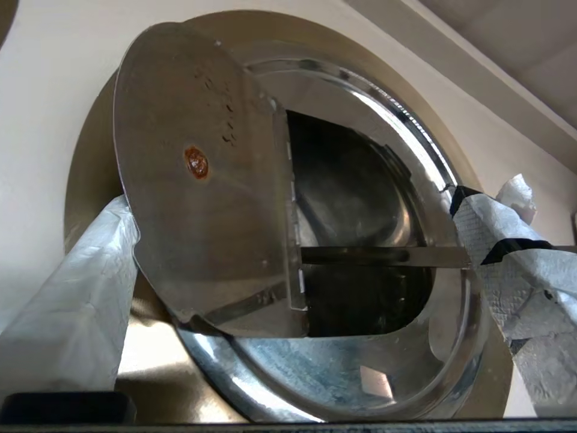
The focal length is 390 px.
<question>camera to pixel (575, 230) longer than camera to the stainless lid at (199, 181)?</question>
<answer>Yep</answer>
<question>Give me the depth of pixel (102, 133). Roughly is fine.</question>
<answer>It's roughly 16 centimeters from the lens.</answer>
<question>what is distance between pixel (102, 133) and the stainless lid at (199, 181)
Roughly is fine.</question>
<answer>Approximately 5 centimeters.</answer>
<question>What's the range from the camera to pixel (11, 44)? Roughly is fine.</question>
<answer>Roughly 16 centimeters.</answer>
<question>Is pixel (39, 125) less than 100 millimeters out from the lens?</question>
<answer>Nope</answer>
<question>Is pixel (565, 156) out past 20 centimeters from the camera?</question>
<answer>Yep</answer>
